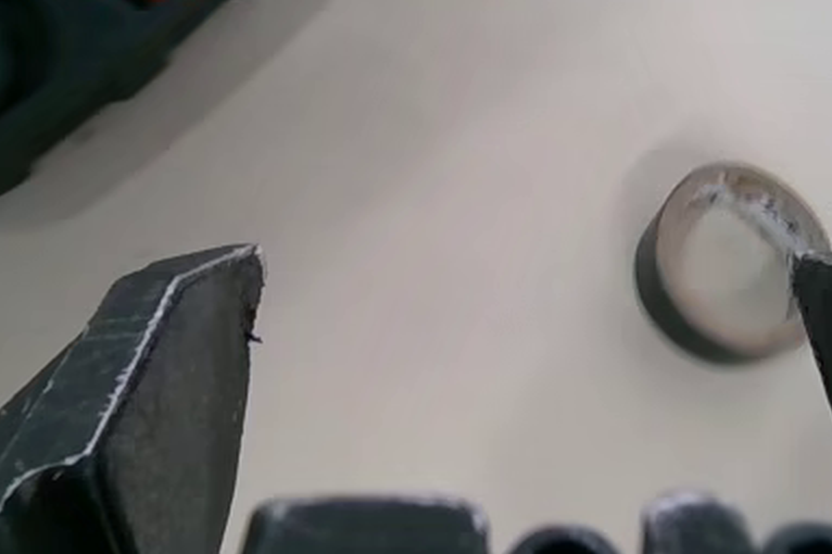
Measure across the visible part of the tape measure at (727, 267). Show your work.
Real span ≈ 5.3 cm
Edges: (703, 356), (755, 168)
Span in the image = √((755 − 703)² + (356 − 168)²) = 195 px
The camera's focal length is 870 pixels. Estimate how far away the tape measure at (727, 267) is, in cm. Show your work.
Depth = focal length × real span / span in the image = 870 × 5.3 / 195 = 23.6 cm
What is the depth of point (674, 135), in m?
0.254
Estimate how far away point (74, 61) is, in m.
0.210
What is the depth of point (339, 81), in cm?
24.3
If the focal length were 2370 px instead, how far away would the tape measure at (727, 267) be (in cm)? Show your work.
Depth = focal length × real span / span in the image = 2370 × 5.3 / 195 = 64.4 cm
